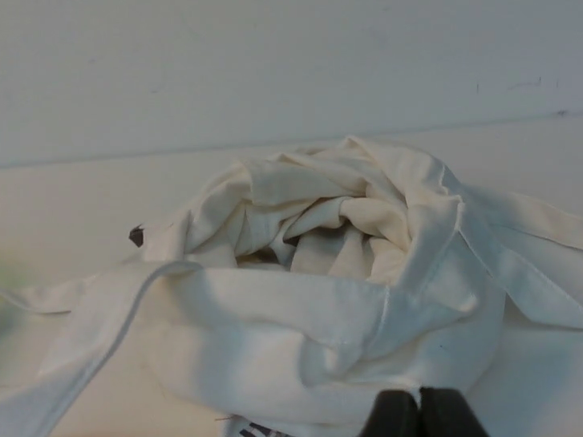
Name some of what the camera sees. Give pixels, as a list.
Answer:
- bag (316, 275)

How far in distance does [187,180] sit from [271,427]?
0.280m

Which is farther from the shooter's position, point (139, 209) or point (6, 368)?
point (139, 209)

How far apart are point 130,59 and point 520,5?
0.282m

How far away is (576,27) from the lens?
20.07 inches

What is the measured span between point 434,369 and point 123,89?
1.177ft

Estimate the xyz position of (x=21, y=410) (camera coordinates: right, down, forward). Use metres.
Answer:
(-0.094, 0.068, 0.271)

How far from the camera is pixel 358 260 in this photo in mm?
392

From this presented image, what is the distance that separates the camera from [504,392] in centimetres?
33.3

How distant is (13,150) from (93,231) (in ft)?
0.463

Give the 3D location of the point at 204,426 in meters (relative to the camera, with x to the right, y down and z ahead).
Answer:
(-0.042, 0.100, 0.355)

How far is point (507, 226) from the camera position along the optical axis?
1.393ft

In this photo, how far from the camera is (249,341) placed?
29.2 centimetres

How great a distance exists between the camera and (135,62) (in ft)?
1.821

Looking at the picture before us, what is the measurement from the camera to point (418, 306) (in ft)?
0.978

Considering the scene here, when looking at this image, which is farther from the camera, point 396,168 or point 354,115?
point 354,115

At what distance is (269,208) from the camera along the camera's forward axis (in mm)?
410

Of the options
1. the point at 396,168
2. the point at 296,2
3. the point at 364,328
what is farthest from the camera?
the point at 296,2
